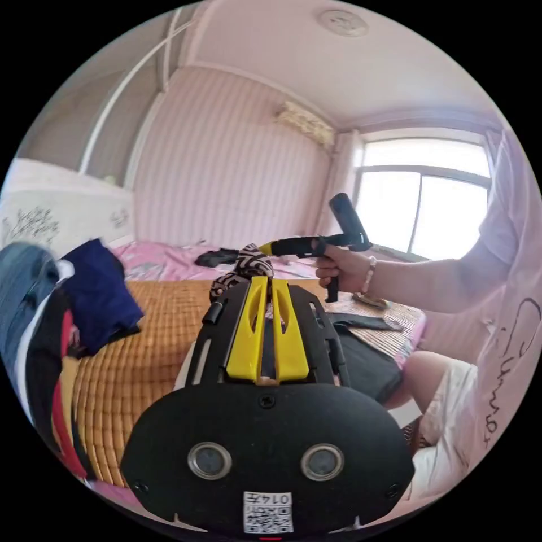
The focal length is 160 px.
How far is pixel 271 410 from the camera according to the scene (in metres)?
0.04

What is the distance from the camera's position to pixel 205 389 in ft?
0.16
